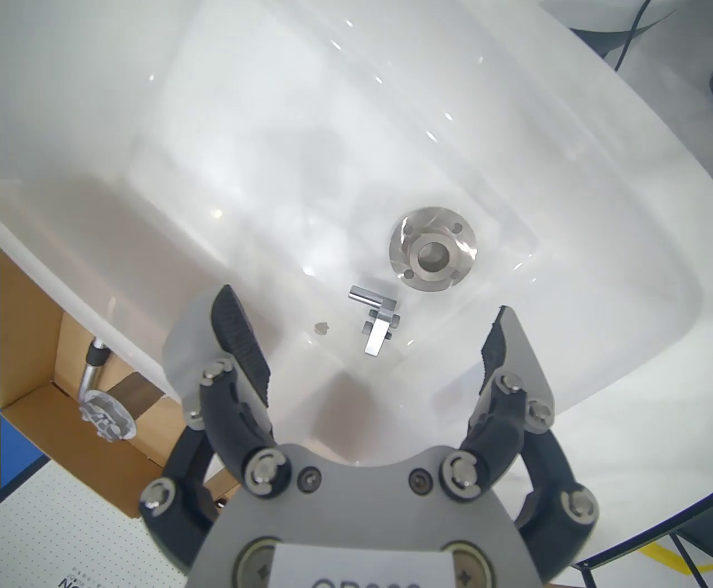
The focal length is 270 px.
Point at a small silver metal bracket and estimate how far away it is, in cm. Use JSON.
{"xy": [378, 322], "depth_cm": 19.3}
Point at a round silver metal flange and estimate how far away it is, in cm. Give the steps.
Position in the image: (431, 257)
Edges: (389, 249), (476, 249)
Span in the image = 476 - 389 = 87 px
Actual span ≈ 5.5 cm
Distance = focal length · actual span / span in the image = 270 · 5.5 / 87 = 17.1 cm
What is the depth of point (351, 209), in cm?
17.9
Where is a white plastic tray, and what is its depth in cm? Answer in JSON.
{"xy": [614, 166], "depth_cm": 13.9}
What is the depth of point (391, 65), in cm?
14.3
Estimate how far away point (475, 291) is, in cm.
18.5
